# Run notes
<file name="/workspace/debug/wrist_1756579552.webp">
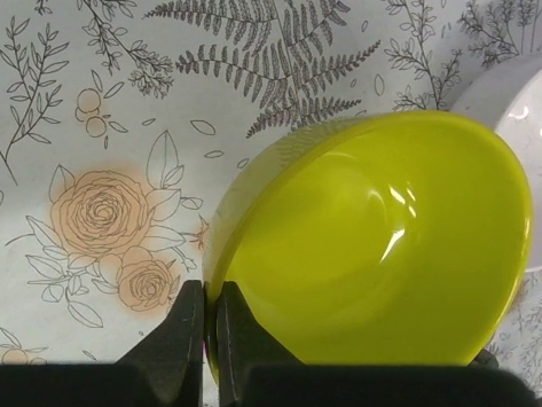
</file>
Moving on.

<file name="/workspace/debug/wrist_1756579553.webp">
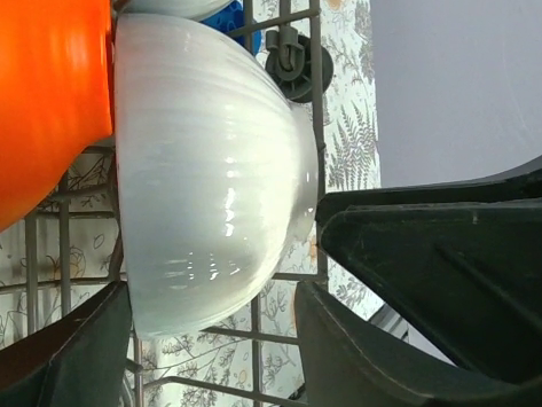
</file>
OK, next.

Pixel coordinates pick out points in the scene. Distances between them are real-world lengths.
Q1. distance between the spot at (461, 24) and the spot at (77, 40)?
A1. 592 millimetres.

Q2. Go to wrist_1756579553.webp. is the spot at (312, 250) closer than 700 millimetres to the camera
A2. Yes.

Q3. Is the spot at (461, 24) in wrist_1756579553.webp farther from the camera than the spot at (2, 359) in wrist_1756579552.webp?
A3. Yes.

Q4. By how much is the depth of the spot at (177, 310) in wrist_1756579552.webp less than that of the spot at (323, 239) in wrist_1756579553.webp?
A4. 48 millimetres.

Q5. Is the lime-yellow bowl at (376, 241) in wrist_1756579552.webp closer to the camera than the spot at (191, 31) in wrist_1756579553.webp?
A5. No.

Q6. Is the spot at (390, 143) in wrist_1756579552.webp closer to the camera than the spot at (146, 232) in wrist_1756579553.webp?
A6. No.

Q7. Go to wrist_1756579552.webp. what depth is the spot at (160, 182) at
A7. 213 millimetres.

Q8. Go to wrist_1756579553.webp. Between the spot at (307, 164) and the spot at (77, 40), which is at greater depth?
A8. The spot at (307, 164).

